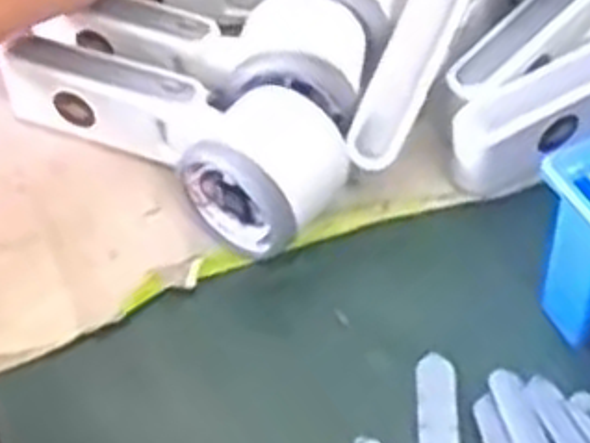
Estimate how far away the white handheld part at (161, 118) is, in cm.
56.0
